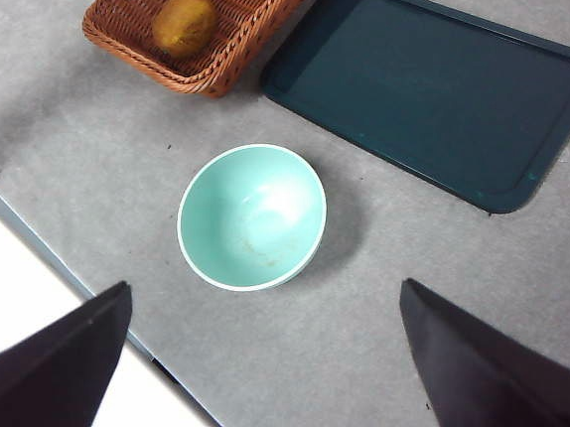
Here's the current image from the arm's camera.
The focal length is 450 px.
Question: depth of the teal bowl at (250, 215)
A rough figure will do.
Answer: about 40 cm

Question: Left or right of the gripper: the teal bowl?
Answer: left

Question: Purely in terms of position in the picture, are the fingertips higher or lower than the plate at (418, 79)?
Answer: lower

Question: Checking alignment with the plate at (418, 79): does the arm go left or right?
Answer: right

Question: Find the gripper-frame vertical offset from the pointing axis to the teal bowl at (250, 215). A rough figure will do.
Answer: down: 10 cm

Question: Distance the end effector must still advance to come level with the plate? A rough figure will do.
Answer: about 31 cm

